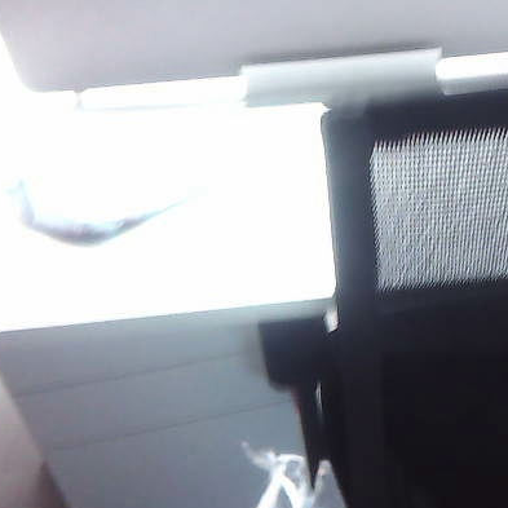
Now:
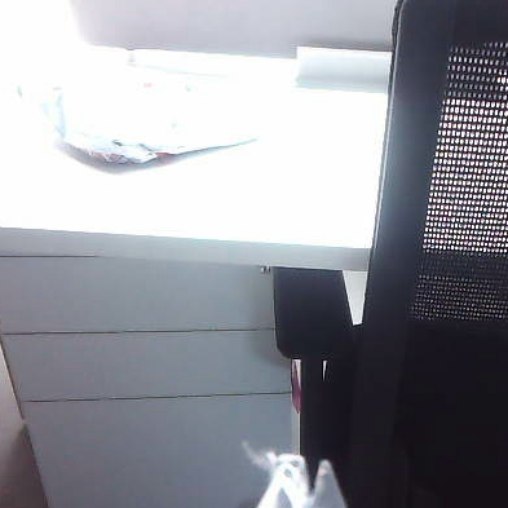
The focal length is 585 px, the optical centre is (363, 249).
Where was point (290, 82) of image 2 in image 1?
[238, 103]
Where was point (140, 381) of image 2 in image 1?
[147, 414]
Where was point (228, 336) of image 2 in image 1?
[222, 361]
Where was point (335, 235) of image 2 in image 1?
[303, 278]
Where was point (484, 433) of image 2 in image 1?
[463, 433]
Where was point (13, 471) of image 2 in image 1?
[42, 507]
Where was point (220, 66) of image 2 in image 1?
[169, 95]
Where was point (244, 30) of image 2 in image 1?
[187, 56]
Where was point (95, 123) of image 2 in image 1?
[60, 195]
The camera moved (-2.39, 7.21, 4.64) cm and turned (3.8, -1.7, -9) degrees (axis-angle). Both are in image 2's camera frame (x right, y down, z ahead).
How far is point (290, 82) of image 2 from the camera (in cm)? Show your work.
Match in image 1: (238, 103)
Lens distortion: small
Without the rotation = (238, 103) rotated by (-3.8, 1.7, 9) degrees = (279, 128)
Shift in y = 128 − 82 = 46 px
Pixels from centre = 128 − 249 = -121 px
Depth = (focal length × move down − pixels from centre × move ahead) / shift = (585 × 7.21 − (-121) × 4.64) / 46 = (4217.85 − (-561.44)) / 46 = 4779.29 / 46 = 103.9 cm
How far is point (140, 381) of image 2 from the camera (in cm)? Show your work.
Match in image 1: (147, 414)
Lens distortion: small
Without the rotation = (147, 414) rotated by (-3.8, 1.7, 9) degrees = (136, 419)
Shift in y = 419 − 381 = 38 px
Pixels from centre = 419 − 249 = 170 px
Depth = (focal length × move down − pixels from centre × move ahead) / shift = (585 × 7.21 − 170 × 4.64) / 38 = (4217.85 − 788.8) / 38 = 3429.05 / 38 = 90.2 cm
